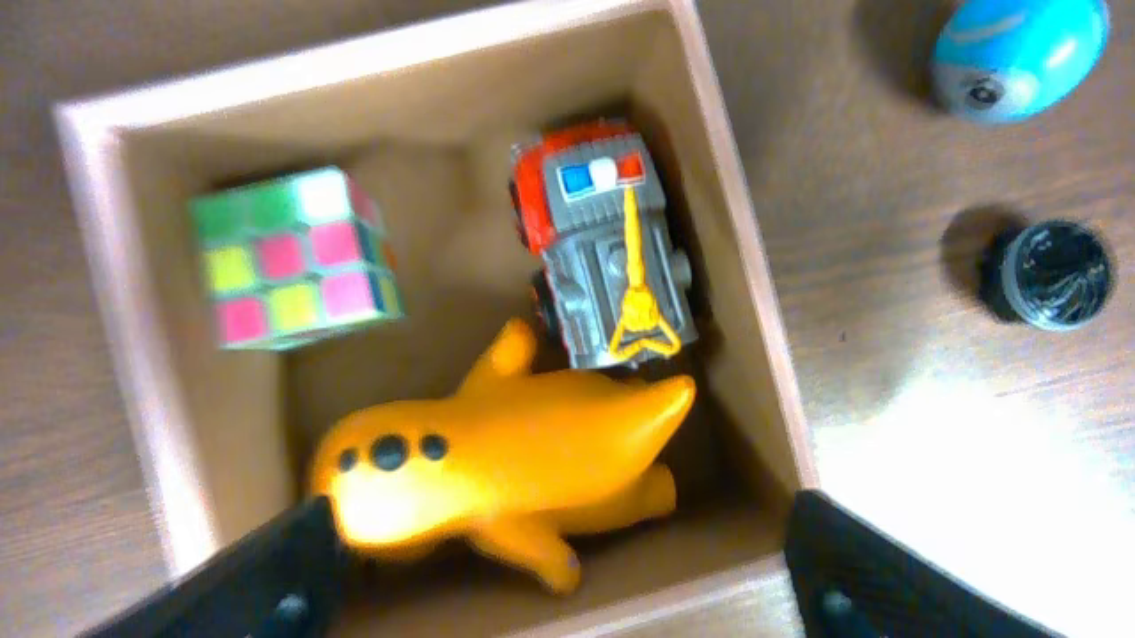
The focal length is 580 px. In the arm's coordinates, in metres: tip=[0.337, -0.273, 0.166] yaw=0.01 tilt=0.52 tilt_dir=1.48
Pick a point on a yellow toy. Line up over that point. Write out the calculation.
Yellow toy: pixel (509, 466)
Going straight down, the gripper lands at: (548, 432)
Error right in the image ≈ -0.013 m
Error up in the image ≈ -0.012 m
Image right, in the arm's axes = (cos(yaw), sin(yaw)) = (cos(0.01), sin(0.01)) = (1.000, 0.010)
Image up, in the arm's axes = (-sin(yaw), cos(yaw)) = (-0.010, 1.000)
Move = error right × image right + error up × image up = -0.013 × (1.000, 0.010) + (-0.012) × (-0.010, 1.000) = (-0.013, -0.012) m
Goal = tip + move = (0.337, -0.273) + (-0.013, -0.012) = (0.324, -0.285) m
Length of the move = √((-0.013)² + (-0.012)²) = 0.018 m
Already lined up (within 0.02 m)? 0.018 < 0.02, so yes
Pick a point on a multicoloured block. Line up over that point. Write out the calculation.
Multicoloured block: pixel (297, 259)
Going straight down, the gripper lands at: (548, 432)
Error right in the image ≈ -0.091 m
Error up in the image ≈ 0.062 m
Image right, in the arm's axes = (cos(yaw), sin(yaw)) = (cos(0.01), sin(0.01)) = (1.000, 0.010)
Image up, in the arm's axes = (-sin(yaw), cos(yaw)) = (-0.010, 1.000)
Move = error right × image right + error up × image up = -0.091 × (1.000, 0.010) + 0.062 × (-0.010, 1.000) = (-0.092, 0.061) m
Goal = tip + move = (0.337, -0.273) + (-0.092, 0.061) = (0.245, -0.212) m
Length of the move = √((-0.092)² + 0.061²) = 0.110 m
Already lined up (within 0.02 m)? 0.110 ≥ 0.02, so no
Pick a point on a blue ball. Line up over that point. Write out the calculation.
Blue ball: pixel (1018, 50)
Going straight down, the gripper lands at: (548, 432)
Error right in the image ≈ 0.197 m
Error up in the image ≈ 0.158 m
Image right, in the arm's axes = (cos(yaw), sin(yaw)) = (cos(0.01), sin(0.01)) = (1.000, 0.010)
Image up, in the arm's axes = (-sin(yaw), cos(yaw)) = (-0.010, 1.000)
Move = error right × image right + error up × image up = 0.197 × (1.000, 0.010) + 0.158 × (-0.010, 1.000) = (0.195, 0.160) m
Goal = tip + move = (0.337, -0.273) + (0.195, 0.160) = (0.532, -0.113) m
Length of the move = √(0.195² + 0.160²) = 0.252 m
Already lined up (within 0.02 m)? 0.252 ≥ 0.02, so no
